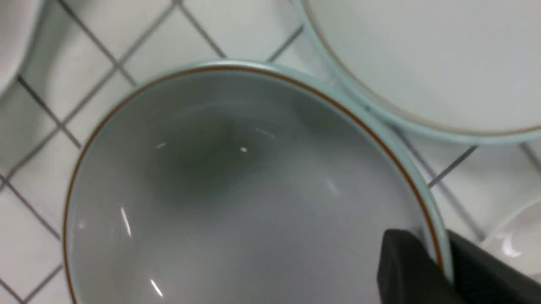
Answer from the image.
How far is point x=331, y=74 from me, looking through this camera? Answer in centimetres. Answer: 18.0
Of point x=457, y=13 and point x=390, y=249, which sits deeper in the scene? Answer: point x=457, y=13
Which one is deeper in the image, point x=429, y=283 or point x=465, y=195? Answer: point x=465, y=195
From the camera, how far is point x=24, y=37? Answer in centimetres. Answer: 18.1
Need depth of point x=36, y=159 from the camera. Answer in centimetres. Answer: 19.0
